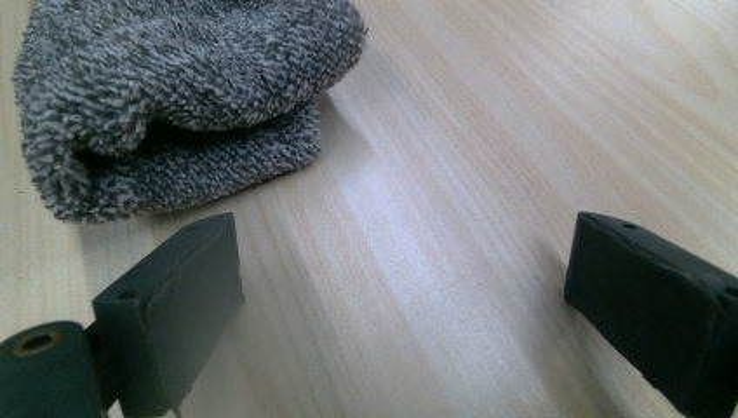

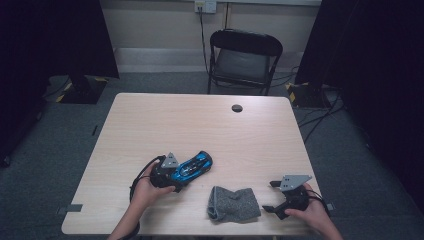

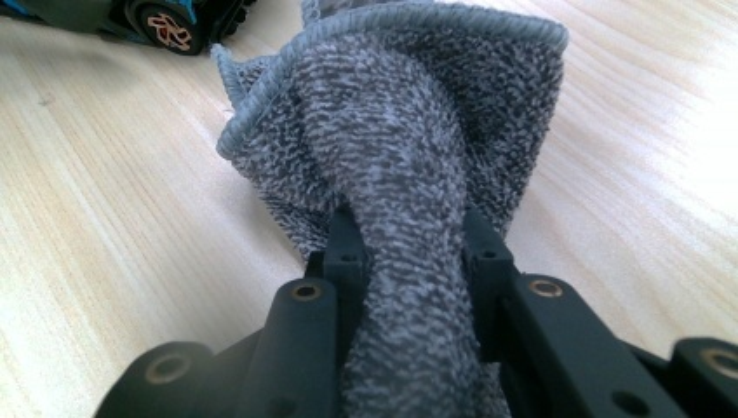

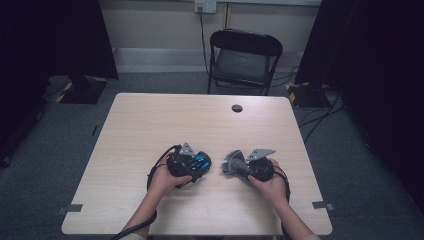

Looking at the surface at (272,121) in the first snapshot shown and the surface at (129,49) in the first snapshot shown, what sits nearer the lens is the surface at (129,49) in the first snapshot shown.
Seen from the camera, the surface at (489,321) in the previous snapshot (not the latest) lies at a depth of 7.7 cm.
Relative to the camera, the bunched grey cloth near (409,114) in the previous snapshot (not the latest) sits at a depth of 8.6 cm.
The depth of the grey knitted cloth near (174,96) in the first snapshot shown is 9.0 cm.
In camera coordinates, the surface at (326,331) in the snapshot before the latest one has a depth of 5.8 cm.
